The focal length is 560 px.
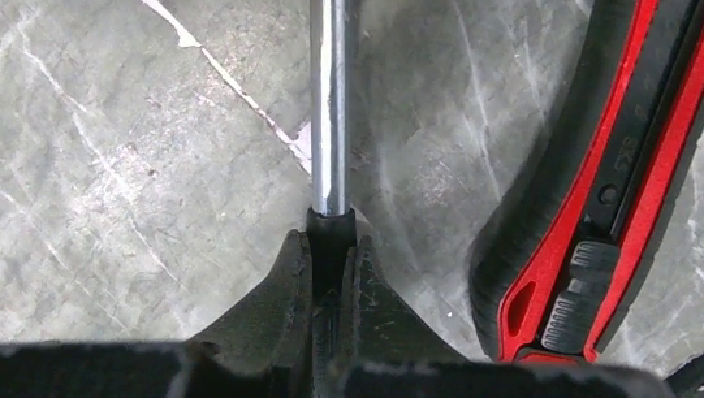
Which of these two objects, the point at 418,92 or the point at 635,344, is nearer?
the point at 418,92

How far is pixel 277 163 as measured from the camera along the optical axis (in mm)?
152

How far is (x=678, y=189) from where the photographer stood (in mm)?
138

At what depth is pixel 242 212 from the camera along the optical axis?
0.512ft

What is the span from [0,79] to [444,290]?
5.21 inches

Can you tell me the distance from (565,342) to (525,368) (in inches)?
5.04

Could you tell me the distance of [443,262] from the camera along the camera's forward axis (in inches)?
6.36

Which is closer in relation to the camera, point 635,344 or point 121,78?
point 121,78

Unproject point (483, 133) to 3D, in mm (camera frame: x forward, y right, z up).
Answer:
(149, 35, 18)

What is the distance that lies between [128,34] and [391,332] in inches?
4.09

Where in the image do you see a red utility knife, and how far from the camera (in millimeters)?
[631,122], 136 millimeters

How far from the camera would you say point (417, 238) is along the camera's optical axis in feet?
0.522

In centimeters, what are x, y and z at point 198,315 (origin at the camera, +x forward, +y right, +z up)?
(16.7, -4.5, -3.4)

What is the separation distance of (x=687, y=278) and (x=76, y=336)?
0.596ft

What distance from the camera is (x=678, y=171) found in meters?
0.136

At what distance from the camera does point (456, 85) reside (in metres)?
0.145

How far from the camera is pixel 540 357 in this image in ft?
0.498
